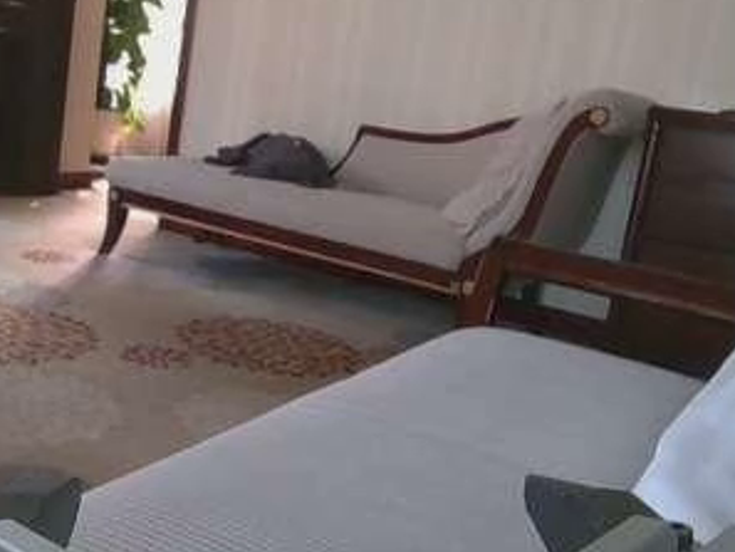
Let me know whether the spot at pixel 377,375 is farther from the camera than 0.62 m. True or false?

true

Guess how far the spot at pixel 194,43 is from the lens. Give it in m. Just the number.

4.40

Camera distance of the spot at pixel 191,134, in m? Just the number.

4.45

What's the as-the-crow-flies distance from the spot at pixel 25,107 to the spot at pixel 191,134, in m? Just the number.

0.99

